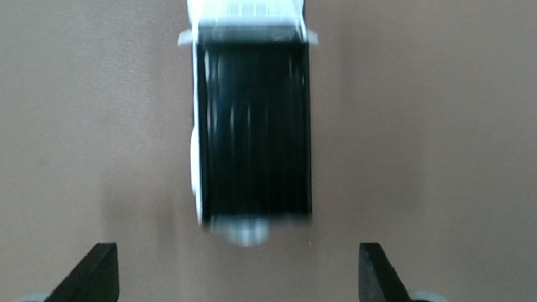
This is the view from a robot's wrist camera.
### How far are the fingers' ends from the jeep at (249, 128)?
59 millimeters.

